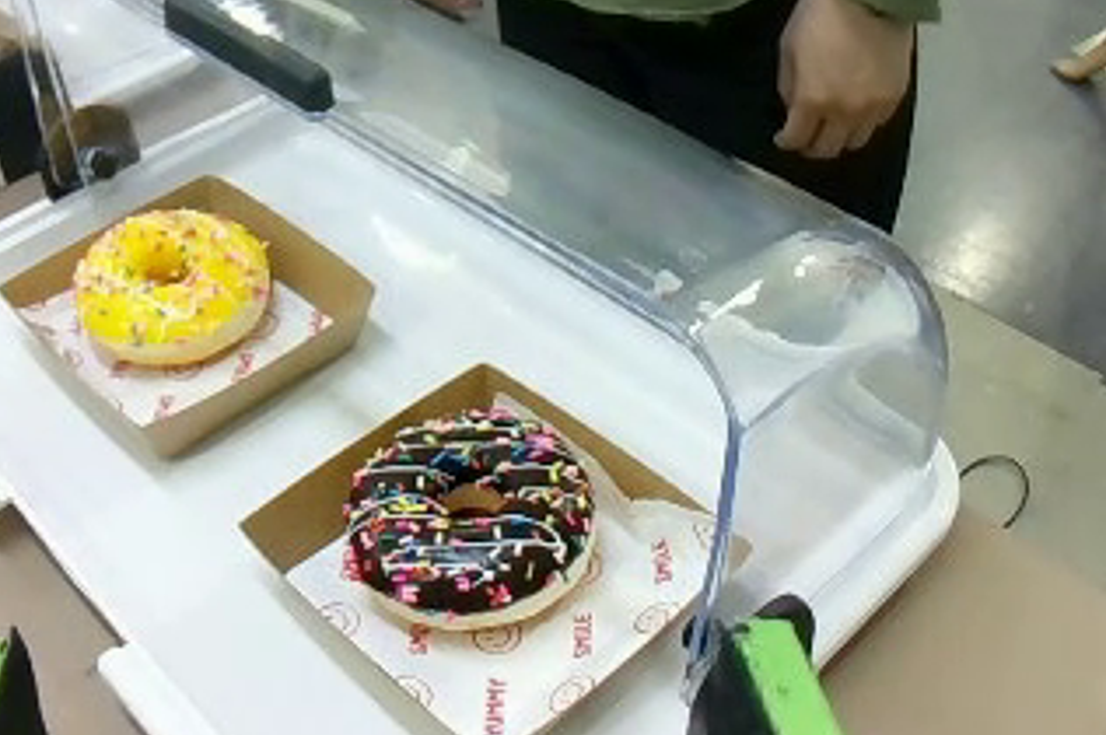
Query: Looking at the picture, what's the actual width of the donut at column 467, row 512? Round it.
Result: ~9cm
